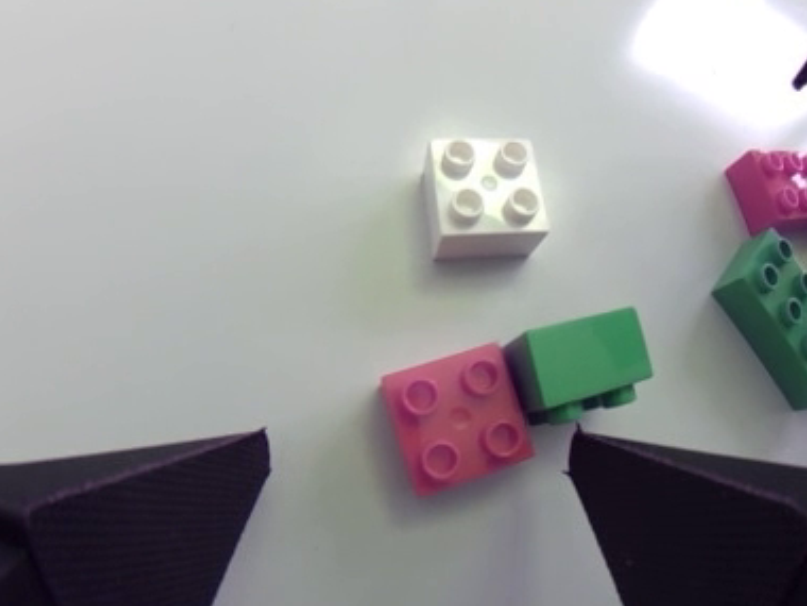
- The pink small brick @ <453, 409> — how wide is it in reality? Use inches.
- 1.2 in
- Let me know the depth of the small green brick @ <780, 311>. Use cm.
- 13.1 cm
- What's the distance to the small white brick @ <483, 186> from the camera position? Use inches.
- 5.1 in
